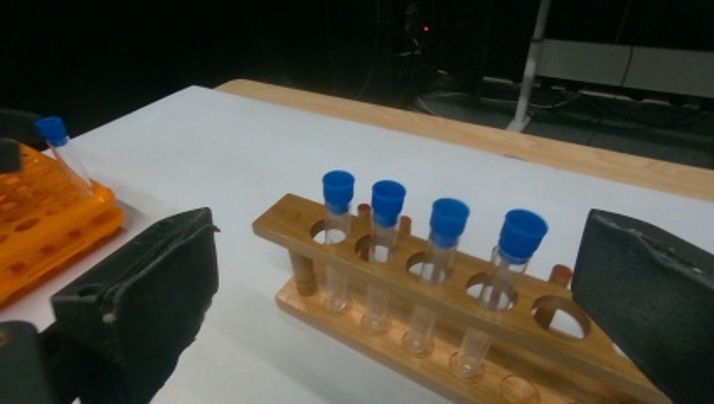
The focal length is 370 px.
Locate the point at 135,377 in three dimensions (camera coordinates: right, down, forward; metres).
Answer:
(-0.037, 0.029, 0.061)

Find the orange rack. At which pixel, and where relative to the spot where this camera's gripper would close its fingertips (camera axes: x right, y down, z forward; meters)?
[41,219], offset (-0.265, 0.008, 0.183)

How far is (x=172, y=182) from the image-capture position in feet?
1.362

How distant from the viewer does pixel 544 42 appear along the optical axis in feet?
4.890

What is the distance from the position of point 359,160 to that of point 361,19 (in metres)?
1.251

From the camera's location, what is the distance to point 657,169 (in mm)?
402

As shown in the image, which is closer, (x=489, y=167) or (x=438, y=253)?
(x=438, y=253)

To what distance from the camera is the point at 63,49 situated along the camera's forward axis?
3.091ft

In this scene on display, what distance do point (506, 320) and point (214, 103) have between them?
561 millimetres

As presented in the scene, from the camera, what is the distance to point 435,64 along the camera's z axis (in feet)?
7.045

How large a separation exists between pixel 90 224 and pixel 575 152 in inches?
20.42

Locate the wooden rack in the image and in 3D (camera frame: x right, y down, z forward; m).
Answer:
[287,223], at (-0.041, 0.012, 0.215)

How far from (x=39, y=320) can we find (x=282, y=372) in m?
0.200

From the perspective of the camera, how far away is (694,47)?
141.0 cm

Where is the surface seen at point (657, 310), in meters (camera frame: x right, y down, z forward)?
(0.055, 0.020, 0.067)

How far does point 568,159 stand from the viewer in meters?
0.430

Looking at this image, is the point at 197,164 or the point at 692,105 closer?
the point at 197,164

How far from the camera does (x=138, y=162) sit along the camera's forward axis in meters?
0.454

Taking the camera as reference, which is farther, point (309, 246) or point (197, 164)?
point (197, 164)
